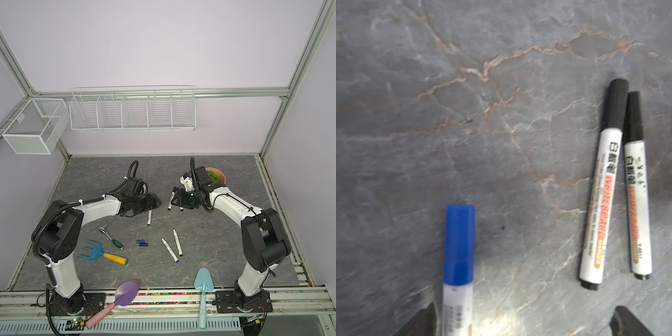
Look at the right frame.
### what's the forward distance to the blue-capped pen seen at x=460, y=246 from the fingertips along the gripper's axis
2.0cm

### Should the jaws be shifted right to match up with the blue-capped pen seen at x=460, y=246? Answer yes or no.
no

